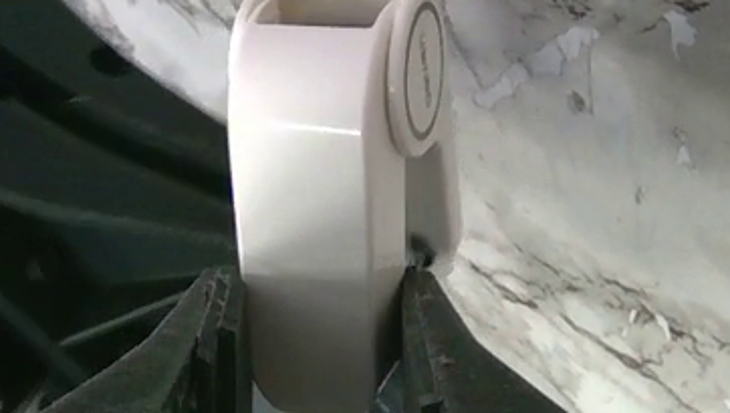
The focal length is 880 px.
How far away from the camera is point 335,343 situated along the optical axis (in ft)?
0.433

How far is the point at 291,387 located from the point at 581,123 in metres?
0.103

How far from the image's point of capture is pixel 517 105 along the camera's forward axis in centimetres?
22.3

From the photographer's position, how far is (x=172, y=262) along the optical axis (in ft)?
0.569

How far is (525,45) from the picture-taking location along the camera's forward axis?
8.23 inches

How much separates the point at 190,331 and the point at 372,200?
0.031 m

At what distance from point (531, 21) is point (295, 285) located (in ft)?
0.340

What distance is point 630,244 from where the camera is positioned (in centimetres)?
20.9

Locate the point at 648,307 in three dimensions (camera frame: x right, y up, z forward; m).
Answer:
(0.069, -0.024, 0.214)

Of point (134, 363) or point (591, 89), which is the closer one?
point (134, 363)

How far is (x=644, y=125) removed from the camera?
7.38 inches

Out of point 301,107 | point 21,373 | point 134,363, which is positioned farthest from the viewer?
point 21,373

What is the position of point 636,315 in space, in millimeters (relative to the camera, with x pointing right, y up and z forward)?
(67, -27, 219)

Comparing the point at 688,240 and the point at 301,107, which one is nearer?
the point at 301,107

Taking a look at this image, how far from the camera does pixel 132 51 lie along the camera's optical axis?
51.8 cm

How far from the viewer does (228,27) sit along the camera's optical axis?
0.370 metres

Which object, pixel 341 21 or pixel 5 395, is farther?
pixel 5 395

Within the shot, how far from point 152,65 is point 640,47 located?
364 mm

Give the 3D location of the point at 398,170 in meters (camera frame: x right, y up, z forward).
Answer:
(0.005, 0.006, 0.131)

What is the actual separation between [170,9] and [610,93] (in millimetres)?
284

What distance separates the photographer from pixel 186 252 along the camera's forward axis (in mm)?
169

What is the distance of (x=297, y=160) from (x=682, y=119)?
0.092 meters

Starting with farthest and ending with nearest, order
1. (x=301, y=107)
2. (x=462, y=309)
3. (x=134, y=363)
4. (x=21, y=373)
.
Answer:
(x=462, y=309), (x=21, y=373), (x=301, y=107), (x=134, y=363)
